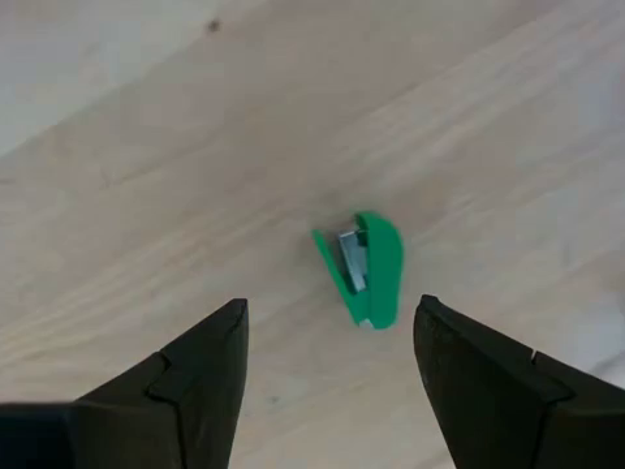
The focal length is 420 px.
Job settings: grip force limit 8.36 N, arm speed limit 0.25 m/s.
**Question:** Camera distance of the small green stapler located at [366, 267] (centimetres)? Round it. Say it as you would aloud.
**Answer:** fourteen centimetres

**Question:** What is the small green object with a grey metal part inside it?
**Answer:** It looks like a small stapler.

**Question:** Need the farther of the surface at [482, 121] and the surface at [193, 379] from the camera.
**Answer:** the surface at [482, 121]

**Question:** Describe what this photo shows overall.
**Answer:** A small green object that looks like a stapler lies on a pale, wood-like surface. Two black gripper fingers reach in from the bottom corners of the view, on either side of it. The rest of the surface in view is mostly bare.

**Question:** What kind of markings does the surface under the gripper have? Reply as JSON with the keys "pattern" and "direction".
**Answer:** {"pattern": "wood-like grain streaks", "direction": "diagonal"}

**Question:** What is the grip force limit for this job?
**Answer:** The grip force limit is 8.36 N.

